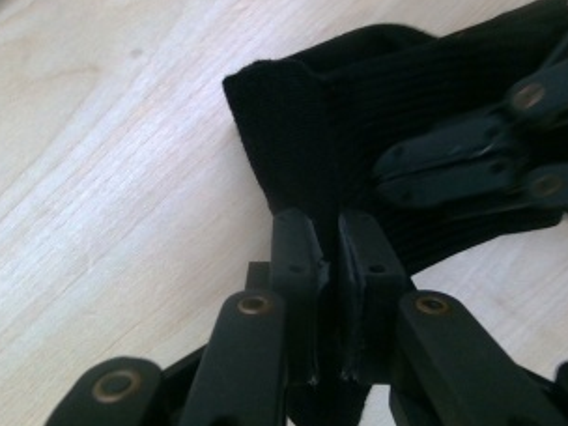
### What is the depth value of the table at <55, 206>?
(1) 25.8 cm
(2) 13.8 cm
2

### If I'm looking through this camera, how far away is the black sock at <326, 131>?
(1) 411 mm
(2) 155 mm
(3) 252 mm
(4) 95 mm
4

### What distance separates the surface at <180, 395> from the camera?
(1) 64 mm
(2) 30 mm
1

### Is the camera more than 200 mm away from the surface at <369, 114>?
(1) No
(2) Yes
1

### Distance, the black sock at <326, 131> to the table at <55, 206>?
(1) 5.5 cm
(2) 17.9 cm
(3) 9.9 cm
3

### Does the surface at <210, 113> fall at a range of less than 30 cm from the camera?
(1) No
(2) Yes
2

